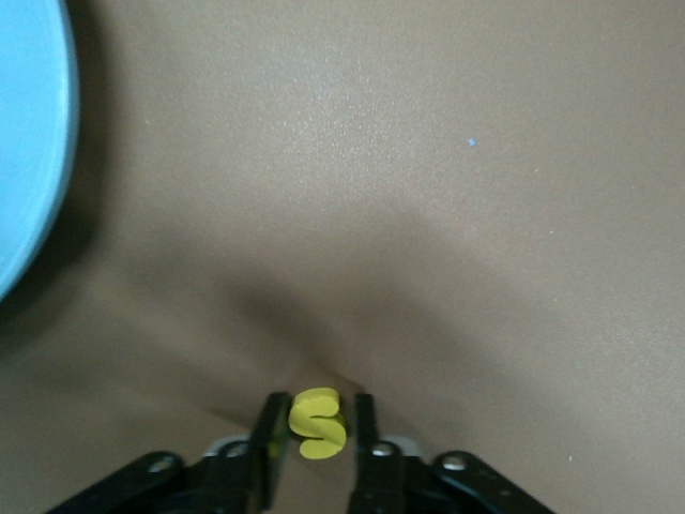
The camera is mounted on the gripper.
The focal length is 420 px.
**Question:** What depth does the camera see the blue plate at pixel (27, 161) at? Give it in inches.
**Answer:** 5.0 in

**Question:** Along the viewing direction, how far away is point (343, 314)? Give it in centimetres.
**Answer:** 15.2 cm

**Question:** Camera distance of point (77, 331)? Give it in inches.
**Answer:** 6.0 in

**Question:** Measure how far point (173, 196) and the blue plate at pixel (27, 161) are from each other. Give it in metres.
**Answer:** 0.043 m

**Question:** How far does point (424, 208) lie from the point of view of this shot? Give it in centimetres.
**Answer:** 14.6 cm

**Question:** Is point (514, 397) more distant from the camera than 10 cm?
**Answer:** Yes

